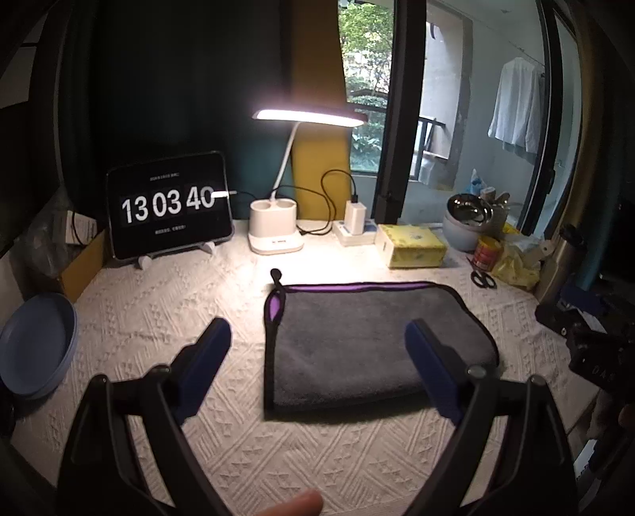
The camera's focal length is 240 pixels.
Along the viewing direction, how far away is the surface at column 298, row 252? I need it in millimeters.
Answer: Around 460 millimeters
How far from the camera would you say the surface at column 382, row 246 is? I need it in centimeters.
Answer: Around 45.8 centimeters
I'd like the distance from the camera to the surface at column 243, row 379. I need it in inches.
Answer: Around 9.1 inches
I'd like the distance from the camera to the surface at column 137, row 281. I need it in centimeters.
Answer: Around 33.1 centimeters
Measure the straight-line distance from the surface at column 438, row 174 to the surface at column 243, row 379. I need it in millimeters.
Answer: Around 2426 millimeters
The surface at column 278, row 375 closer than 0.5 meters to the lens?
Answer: Yes
